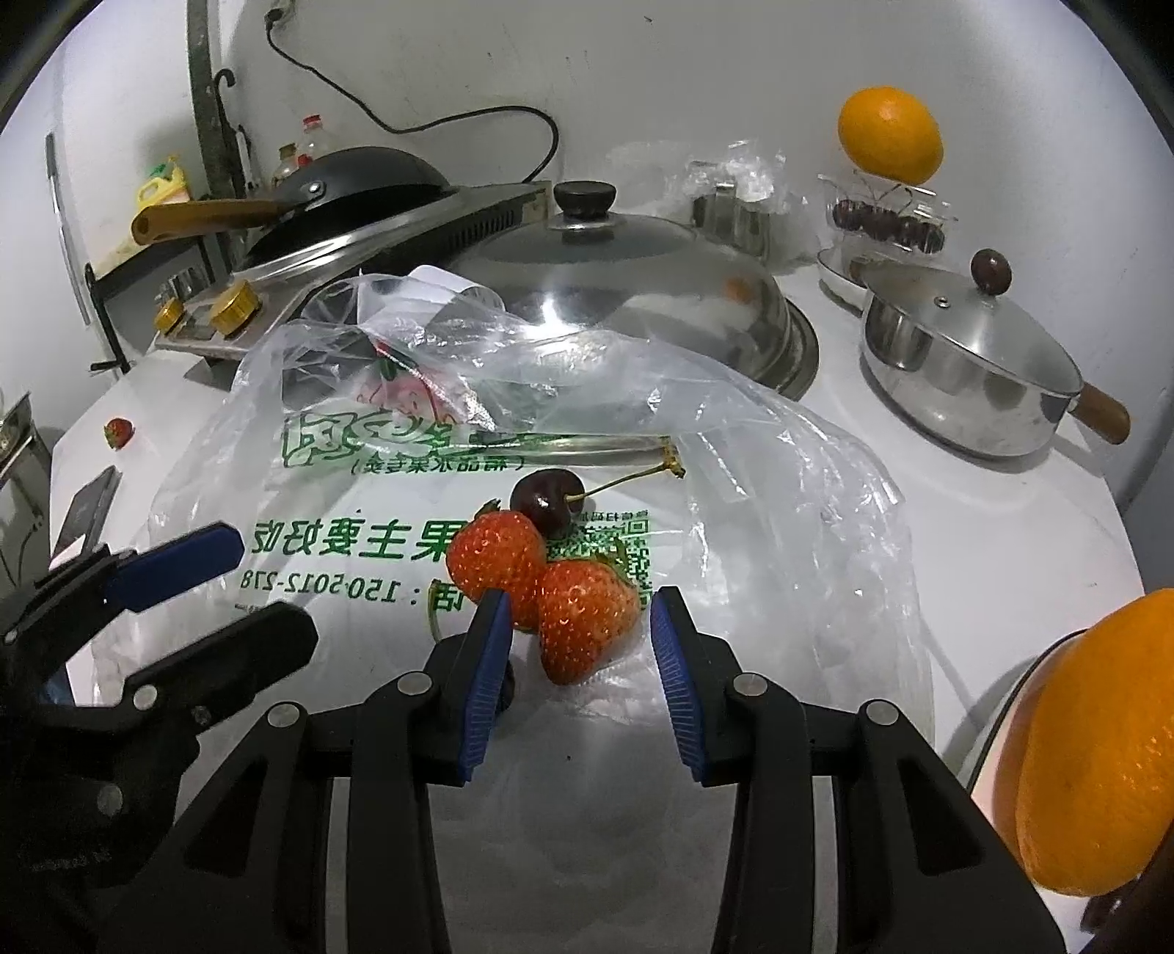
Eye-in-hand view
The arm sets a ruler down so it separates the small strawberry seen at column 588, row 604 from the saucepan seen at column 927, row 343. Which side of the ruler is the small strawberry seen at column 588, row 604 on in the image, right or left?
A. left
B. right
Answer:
A
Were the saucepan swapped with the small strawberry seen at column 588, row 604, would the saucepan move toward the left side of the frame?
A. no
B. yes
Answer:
B
